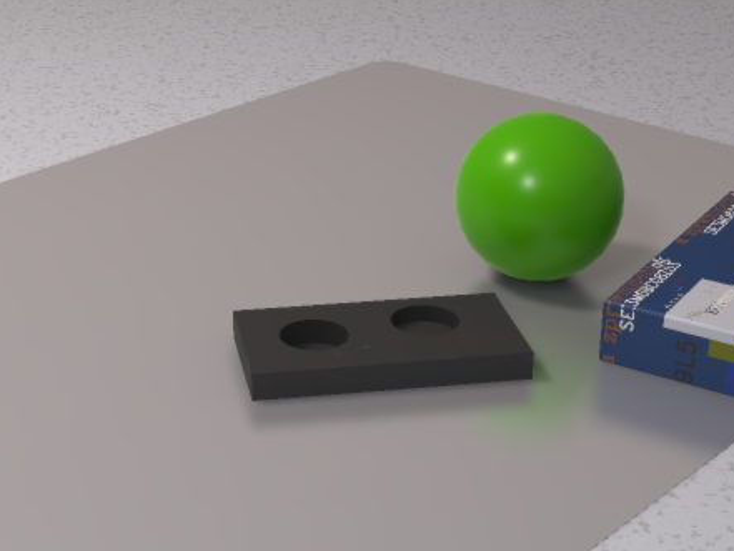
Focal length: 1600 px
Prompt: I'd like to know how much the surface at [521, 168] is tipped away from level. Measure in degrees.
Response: 51°

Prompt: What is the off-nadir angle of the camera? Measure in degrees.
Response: 66°

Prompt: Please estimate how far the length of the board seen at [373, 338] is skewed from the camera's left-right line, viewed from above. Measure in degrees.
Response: 12°

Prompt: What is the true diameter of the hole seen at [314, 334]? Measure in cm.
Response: 2 cm

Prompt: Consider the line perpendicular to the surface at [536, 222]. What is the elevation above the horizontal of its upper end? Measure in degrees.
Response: 3°

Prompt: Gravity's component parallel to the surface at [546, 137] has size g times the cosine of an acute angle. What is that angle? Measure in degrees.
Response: 65°

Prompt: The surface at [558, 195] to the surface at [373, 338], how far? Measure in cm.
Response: 8 cm

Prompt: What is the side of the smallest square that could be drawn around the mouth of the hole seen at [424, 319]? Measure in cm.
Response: 2 cm

